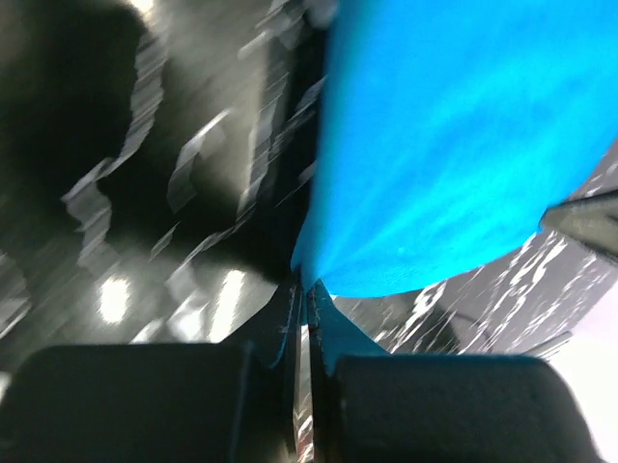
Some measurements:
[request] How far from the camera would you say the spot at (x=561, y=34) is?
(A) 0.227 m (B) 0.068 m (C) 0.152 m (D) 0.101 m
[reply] C
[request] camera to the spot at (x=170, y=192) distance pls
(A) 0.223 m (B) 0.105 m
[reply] B
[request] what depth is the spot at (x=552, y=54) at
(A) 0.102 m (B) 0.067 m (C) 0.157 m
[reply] C
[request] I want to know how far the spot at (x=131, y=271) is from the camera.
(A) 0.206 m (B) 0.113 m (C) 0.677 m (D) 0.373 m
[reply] B
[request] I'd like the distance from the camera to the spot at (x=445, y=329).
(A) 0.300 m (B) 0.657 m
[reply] A
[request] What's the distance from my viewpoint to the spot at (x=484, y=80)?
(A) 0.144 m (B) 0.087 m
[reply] A
